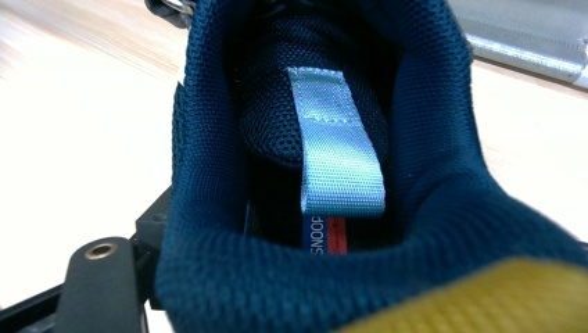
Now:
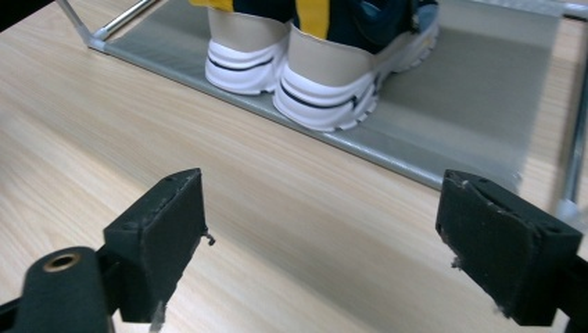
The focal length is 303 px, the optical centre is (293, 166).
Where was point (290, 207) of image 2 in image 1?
hidden
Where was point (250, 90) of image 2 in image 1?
out of view
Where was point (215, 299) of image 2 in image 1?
hidden
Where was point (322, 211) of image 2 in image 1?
hidden
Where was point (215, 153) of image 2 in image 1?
hidden
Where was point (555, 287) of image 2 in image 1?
on the gripper
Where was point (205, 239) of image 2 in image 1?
hidden
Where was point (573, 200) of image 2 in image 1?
out of view
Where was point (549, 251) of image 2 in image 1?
on the gripper
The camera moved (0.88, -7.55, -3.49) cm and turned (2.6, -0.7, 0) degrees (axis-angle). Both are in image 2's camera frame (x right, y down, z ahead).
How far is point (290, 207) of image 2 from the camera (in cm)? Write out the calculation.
Match in image 1: hidden, so can't triangulate
Depth ≈ 22.3 cm
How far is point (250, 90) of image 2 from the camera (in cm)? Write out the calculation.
Match in image 1: out of view, so can't triangulate
Depth ≈ 26.8 cm
